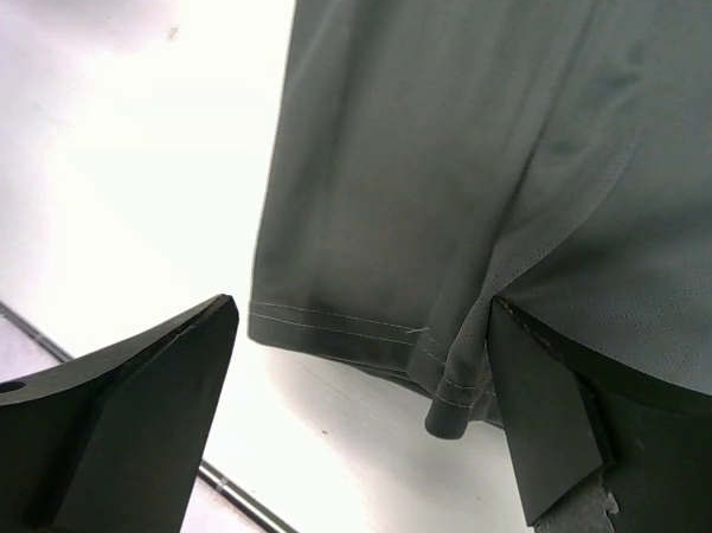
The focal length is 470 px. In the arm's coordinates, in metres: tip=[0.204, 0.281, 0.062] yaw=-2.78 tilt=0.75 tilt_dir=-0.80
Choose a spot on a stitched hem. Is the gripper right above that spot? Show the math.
Stitched hem: at (357, 321)
Where the gripper would land: (400, 276)
Error right in the picture ≈ -0.019 m
Error up in the picture ≈ -0.022 m
Picture right, in the arm's axes = (cos(yaw), sin(yaw)) = (cos(-2.78), sin(-2.78)) = (-0.935, -0.354)
Picture up, in the arm's axes = (-sin(yaw), cos(yaw)) = (0.354, -0.935)
Move = error right × picture right + error up × picture up = -0.019 × (-0.935, -0.354) + (-0.022) × (0.354, -0.935) = (0.010, 0.027) m
New position = tip + move = (0.204, 0.281) + (0.010, 0.027) = (0.214, 0.308) m
Distance to move = √(0.010² + 0.027²) = 0.029 m
Lined up (within 0.02 m)? 0.029 ≥ 0.02, so no
